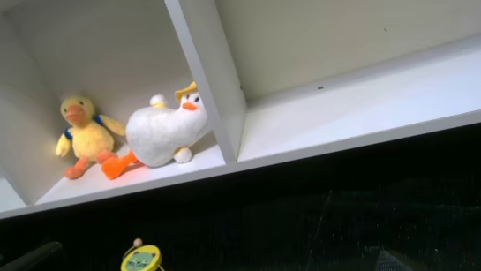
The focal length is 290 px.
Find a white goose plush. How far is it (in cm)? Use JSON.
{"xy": [162, 132], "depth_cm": 34.4}
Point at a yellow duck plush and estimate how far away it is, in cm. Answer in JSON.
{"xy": [86, 133], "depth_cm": 46.0}
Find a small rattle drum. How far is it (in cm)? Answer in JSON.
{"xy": [136, 264], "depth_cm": 35.3}
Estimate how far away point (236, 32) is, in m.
0.442
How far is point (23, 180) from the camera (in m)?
0.417
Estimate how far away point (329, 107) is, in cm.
35.5
